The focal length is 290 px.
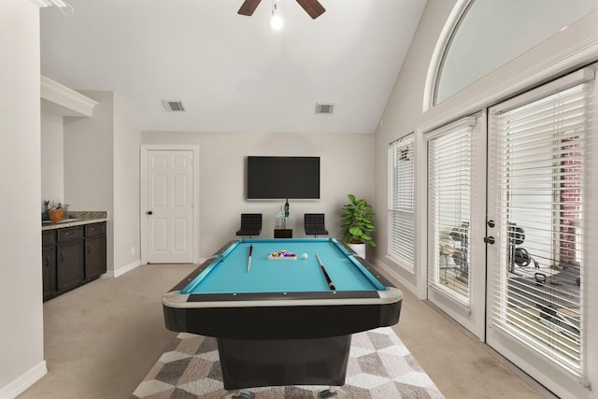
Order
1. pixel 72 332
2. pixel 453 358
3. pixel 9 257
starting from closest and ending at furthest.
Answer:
pixel 9 257, pixel 453 358, pixel 72 332

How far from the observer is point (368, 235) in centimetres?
502

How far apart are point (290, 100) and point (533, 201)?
3.65 m

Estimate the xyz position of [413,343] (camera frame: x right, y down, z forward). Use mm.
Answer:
(989, 1244, 2469)

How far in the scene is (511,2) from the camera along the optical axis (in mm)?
2240

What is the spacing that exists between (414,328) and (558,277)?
1.30 meters

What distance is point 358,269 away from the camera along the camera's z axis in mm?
1990

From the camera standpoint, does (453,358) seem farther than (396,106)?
No

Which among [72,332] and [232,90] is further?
[232,90]

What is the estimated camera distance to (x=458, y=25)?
3.00 meters

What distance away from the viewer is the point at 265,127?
520 centimetres

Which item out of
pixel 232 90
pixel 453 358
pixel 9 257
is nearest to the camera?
pixel 9 257

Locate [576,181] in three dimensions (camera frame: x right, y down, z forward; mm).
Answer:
(1646, -105, 1691)

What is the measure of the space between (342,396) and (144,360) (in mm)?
1550

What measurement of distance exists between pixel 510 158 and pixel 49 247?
488 cm

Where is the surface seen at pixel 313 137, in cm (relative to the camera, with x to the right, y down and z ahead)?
(27, -115, 535)

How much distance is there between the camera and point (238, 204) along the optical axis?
5.30 meters

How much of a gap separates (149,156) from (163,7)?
259cm

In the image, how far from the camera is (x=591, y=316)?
158 centimetres

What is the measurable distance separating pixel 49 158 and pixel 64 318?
2539 mm

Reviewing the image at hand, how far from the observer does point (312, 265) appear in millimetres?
2143

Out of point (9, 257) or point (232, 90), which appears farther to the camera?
point (232, 90)

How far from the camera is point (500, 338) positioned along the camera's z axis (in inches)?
89.1
